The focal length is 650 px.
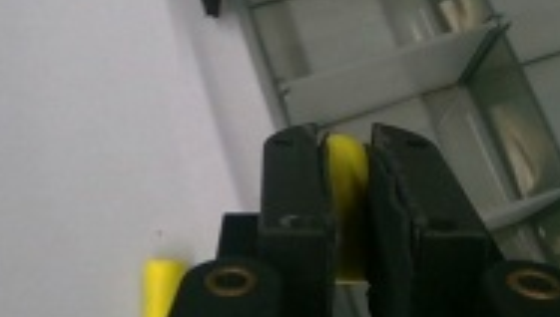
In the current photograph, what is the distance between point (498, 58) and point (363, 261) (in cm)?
10.7

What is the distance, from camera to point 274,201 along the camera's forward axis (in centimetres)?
8.2

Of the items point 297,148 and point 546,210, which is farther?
point 546,210

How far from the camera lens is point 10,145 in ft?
0.680

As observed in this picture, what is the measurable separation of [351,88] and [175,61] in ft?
0.213

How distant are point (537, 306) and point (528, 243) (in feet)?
0.461

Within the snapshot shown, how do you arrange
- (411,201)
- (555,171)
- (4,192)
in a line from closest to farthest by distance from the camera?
(411,201) < (555,171) < (4,192)

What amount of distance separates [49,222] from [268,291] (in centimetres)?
14.9

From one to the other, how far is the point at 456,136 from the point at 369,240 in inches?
4.82

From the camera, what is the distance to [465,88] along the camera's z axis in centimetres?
21.1

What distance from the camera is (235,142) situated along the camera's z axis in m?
0.208

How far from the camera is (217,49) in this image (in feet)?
0.711

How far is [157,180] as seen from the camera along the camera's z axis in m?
0.204

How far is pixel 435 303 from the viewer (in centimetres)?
7.4

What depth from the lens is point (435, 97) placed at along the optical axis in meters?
0.210

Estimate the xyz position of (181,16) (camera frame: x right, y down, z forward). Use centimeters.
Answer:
(-3.4, -4.9, 22.0)

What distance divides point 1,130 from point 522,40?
0.165m

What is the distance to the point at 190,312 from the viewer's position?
2.59 inches

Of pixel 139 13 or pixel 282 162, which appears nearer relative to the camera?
pixel 282 162

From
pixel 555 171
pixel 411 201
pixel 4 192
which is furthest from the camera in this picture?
pixel 4 192

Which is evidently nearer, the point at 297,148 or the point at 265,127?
the point at 297,148

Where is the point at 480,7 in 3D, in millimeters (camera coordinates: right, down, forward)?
(56, -43, 181)

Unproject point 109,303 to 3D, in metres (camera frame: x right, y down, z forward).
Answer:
(-0.051, 0.043, 0.194)
